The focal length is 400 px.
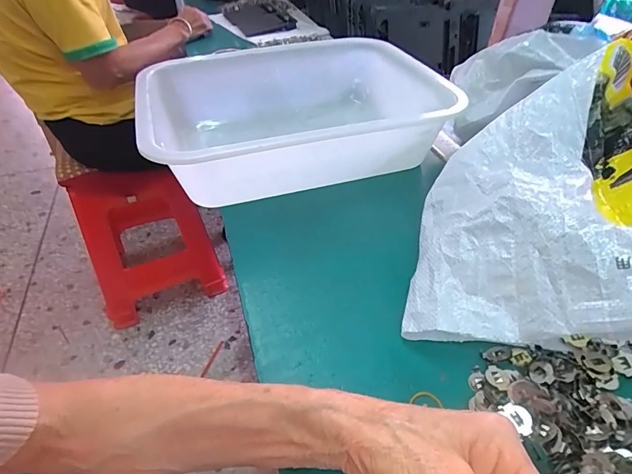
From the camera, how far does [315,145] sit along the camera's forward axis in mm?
411

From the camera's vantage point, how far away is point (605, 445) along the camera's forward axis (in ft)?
0.83

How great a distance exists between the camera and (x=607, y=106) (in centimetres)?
37.2

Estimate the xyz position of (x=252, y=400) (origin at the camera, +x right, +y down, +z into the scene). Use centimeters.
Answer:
(-3.9, 10.1, 24.7)

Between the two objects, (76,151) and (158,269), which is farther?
(158,269)

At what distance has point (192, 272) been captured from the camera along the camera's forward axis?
125.2 cm

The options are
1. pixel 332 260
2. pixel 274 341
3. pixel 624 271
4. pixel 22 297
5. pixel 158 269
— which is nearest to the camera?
pixel 624 271

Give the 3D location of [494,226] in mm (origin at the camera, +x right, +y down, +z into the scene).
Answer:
(142, -9, 321)

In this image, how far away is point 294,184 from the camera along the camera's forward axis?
0.47 meters

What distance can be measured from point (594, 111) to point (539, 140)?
2.06 inches

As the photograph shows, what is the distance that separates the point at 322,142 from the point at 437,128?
0.15m

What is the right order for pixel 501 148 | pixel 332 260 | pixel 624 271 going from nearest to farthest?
pixel 624 271 < pixel 501 148 < pixel 332 260

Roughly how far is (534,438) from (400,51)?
53.5 cm

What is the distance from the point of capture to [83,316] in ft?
4.38

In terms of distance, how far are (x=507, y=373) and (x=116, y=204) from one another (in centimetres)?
103.6

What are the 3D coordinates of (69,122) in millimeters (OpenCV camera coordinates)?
(-544, -254, 889)

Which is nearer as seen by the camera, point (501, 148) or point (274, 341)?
point (274, 341)

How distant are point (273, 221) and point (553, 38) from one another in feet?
1.18

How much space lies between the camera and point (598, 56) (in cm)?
36.2

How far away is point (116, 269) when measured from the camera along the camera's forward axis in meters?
1.17

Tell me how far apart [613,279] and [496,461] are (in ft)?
0.47

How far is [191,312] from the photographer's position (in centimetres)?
134.6

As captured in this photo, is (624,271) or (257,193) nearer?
(624,271)
